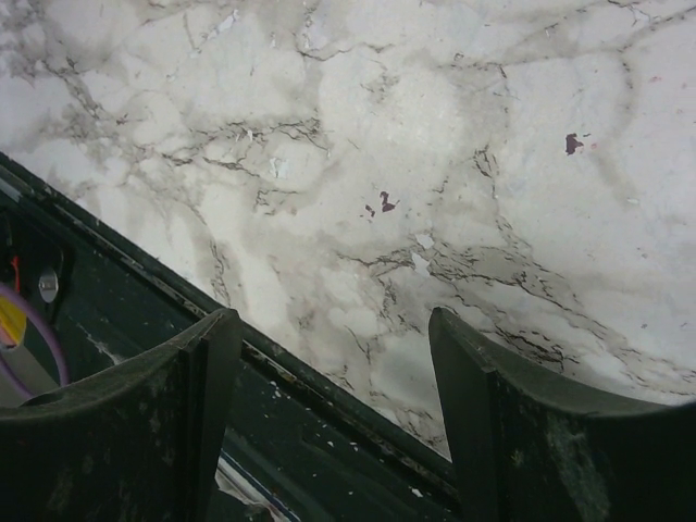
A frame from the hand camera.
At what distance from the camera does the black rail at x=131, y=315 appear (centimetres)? 30.3cm
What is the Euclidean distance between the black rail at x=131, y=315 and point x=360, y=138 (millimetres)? 214mm
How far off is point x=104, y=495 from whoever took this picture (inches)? 2.7in
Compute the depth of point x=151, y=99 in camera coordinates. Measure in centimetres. 28.4cm
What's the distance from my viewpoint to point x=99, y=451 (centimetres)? 6.6cm
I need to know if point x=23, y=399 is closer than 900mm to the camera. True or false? True
